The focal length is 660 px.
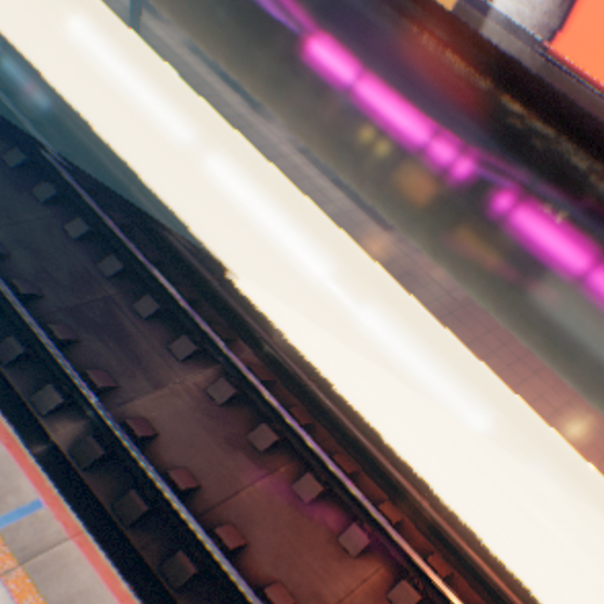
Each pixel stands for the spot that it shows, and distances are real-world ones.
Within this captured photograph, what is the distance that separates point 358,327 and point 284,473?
931 centimetres

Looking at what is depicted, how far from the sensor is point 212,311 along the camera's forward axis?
37.6ft

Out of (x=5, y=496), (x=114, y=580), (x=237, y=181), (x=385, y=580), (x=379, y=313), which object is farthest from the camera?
(x=385, y=580)

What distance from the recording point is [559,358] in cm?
37

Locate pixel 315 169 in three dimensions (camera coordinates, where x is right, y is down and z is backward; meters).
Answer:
(0.36, -2.47, -13.13)

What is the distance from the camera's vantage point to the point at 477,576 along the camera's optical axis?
885 centimetres

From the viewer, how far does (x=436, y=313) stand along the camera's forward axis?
10854 mm

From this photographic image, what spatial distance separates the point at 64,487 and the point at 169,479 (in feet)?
4.12

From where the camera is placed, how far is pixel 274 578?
8.21m

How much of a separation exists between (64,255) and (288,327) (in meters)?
11.8

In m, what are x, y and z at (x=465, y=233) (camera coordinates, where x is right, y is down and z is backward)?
(0.10, -0.04, -0.40)

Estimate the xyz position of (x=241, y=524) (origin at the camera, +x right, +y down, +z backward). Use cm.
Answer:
(-76, 296, -867)

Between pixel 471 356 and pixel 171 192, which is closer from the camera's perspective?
pixel 171 192

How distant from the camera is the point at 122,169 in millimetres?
13231

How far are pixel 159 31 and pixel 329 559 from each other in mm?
11834

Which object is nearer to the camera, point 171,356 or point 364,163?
point 364,163

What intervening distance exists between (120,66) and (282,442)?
9503mm

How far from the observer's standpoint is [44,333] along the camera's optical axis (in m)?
9.88

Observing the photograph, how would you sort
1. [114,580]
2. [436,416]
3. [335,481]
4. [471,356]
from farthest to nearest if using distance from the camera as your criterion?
[471,356]
[335,481]
[114,580]
[436,416]

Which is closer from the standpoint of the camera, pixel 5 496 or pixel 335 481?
pixel 5 496

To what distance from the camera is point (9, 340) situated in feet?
32.7

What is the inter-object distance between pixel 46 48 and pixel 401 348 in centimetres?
39

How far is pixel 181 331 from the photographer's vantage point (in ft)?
36.0
